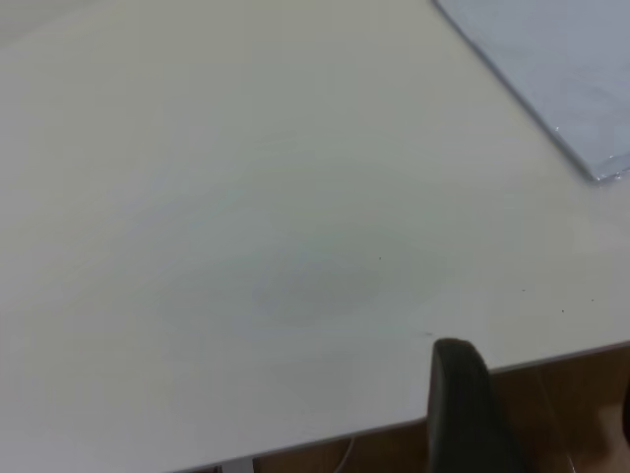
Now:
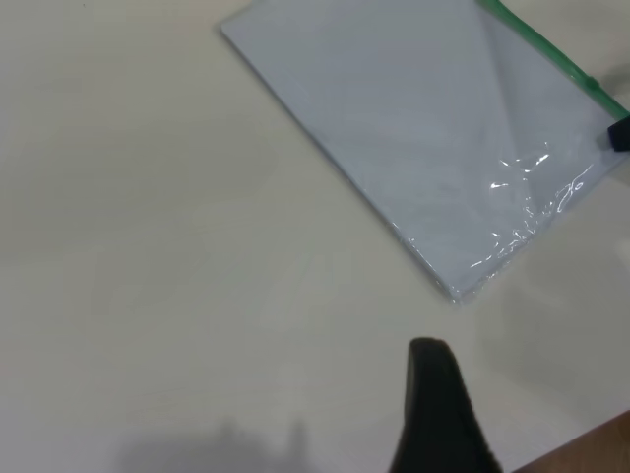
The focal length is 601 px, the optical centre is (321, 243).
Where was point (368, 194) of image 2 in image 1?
[519, 91]
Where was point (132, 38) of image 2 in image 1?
out of view
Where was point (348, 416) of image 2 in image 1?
[477, 261]
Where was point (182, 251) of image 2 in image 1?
[350, 121]
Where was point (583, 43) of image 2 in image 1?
out of view
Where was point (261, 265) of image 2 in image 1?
[413, 137]
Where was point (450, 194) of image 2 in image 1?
[600, 96]
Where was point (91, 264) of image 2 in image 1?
[279, 123]
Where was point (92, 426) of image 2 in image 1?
[263, 234]
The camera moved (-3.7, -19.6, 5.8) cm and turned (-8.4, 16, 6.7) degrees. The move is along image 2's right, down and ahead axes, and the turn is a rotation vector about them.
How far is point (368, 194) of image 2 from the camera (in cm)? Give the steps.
In image 1: (519, 91)
Lens distortion: small
Corrected for the turn = (519, 91) rotated by (8.4, -16, -6.7) degrees = (326, -10)
Shift in y = -10 - 194 = -204 px
Pixels from centre = -10 - 243 = -253 px
Depth = (focal length * move down - pixels from centre * move ahead) / shift = (601 * (-19.6) - (-253) * 5.8) / (-204) = (-11779.6 - (-1467.4)) / (-204) = -10312.2 / (-204) = 50.6 cm
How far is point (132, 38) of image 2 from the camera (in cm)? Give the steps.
In image 1: out of view, so can't triangulate
Estimated depth ≈ 51.8 cm
